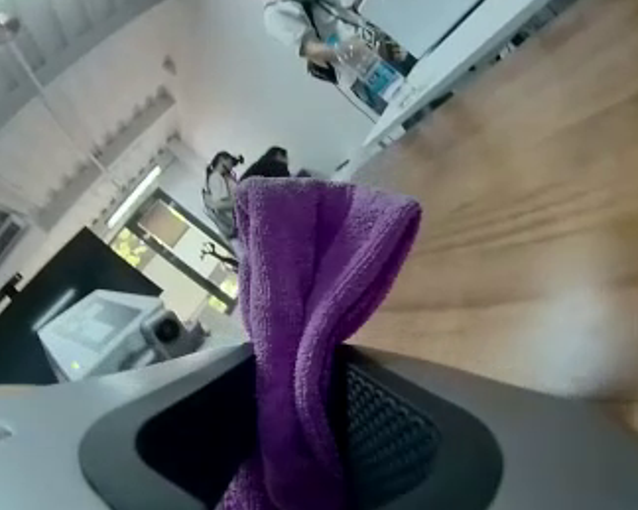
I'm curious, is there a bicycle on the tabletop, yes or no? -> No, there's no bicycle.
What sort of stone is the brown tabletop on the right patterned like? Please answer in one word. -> Wood
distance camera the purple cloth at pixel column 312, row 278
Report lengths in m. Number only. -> 0.103
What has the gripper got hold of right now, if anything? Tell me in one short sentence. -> The gripper is holding a purple cloth.
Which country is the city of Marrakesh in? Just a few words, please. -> It's in Morocco.
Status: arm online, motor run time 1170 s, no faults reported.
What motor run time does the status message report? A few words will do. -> 1170 s
